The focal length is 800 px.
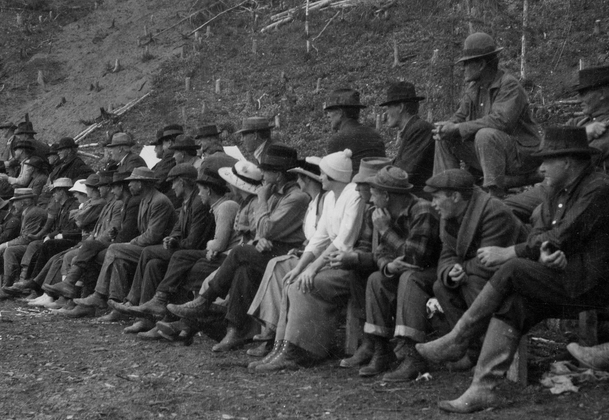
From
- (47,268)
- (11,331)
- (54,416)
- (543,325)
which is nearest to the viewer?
(54,416)

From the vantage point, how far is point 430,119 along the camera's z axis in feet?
62.1

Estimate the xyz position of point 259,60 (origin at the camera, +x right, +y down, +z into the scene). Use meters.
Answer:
(-1.86, -6.14, 32.74)

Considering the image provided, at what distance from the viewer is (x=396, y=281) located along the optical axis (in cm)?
604

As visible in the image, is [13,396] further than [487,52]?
No

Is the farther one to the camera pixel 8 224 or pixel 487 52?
pixel 8 224

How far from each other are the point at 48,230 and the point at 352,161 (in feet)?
19.4

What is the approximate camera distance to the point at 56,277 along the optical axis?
10.6 metres

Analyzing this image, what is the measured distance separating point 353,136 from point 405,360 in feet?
8.57

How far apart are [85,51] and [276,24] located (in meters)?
9.71

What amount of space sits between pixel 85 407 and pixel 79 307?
169 inches

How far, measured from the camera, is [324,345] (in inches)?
259

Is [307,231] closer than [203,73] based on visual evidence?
Yes

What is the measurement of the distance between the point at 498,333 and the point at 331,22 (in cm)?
3039

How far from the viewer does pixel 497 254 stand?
5374 millimetres

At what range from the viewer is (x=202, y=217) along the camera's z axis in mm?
8571

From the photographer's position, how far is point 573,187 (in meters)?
5.04

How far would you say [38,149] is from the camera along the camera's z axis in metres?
14.4

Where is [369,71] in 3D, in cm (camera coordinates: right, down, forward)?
(229, -488, 2826)

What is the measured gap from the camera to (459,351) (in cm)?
520

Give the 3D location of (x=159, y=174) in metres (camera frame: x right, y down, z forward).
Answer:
(-1.95, -0.48, 10.72)

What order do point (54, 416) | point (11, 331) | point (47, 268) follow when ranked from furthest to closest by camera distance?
point (47, 268) > point (11, 331) > point (54, 416)

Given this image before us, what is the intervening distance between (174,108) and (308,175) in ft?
73.5
